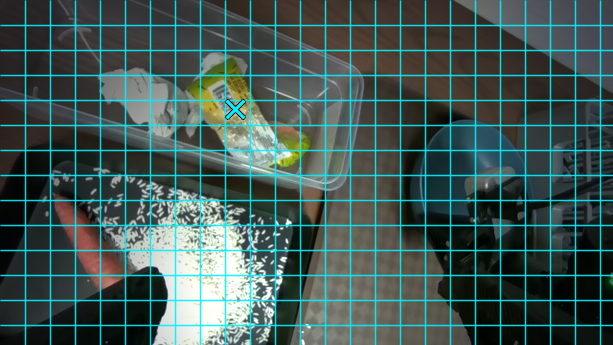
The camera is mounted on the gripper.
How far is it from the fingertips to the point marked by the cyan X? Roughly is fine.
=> Something like 25 cm.
